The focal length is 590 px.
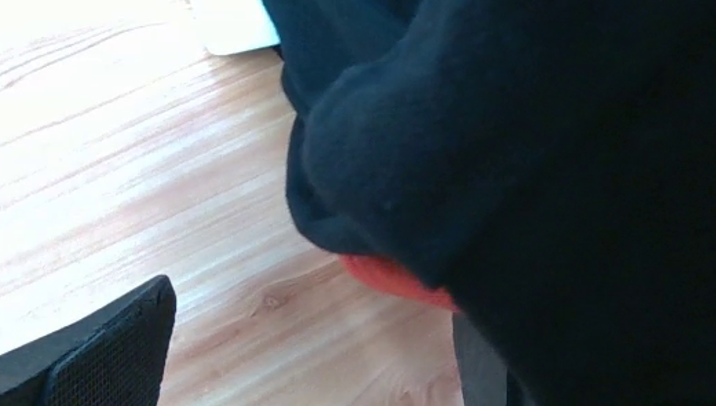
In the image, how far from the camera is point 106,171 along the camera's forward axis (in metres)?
0.211

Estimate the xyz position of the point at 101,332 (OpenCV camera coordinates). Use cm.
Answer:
(-4.5, 2.3, 10.2)

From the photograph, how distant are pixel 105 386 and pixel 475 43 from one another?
8.7cm

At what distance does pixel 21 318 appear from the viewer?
0.614 feet

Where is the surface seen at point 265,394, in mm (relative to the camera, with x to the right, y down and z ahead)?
(-31, 63, 194)

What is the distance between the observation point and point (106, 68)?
8.90 inches

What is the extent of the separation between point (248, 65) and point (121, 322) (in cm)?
15.1

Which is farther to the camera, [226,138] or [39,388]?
[226,138]

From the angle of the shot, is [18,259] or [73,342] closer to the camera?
[73,342]

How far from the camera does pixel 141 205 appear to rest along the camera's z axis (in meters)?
0.209

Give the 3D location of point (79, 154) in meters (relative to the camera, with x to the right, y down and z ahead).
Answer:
(-0.101, -0.017, 0.211)

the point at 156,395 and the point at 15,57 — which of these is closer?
the point at 156,395

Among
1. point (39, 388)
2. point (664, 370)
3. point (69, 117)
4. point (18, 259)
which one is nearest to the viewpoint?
point (664, 370)

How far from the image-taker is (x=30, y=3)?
0.755 feet

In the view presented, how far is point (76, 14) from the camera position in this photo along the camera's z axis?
23.2 centimetres

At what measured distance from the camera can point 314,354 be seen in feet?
0.661

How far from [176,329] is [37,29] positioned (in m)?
0.131

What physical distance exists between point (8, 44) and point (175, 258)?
0.353 ft

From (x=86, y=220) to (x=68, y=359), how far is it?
0.126 m

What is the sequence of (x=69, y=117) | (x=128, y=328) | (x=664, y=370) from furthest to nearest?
1. (x=69, y=117)
2. (x=128, y=328)
3. (x=664, y=370)

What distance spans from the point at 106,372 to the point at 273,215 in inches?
4.64

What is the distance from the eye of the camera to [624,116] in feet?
0.167

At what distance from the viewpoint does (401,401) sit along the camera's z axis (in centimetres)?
20.2
